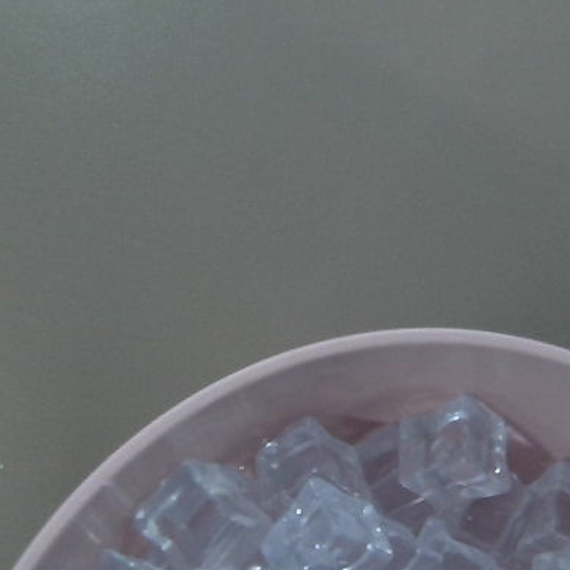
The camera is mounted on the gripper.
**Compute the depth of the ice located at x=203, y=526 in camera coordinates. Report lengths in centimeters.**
17.0 centimeters from the camera.

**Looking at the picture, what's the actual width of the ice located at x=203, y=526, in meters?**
Approximately 0.029 meters.

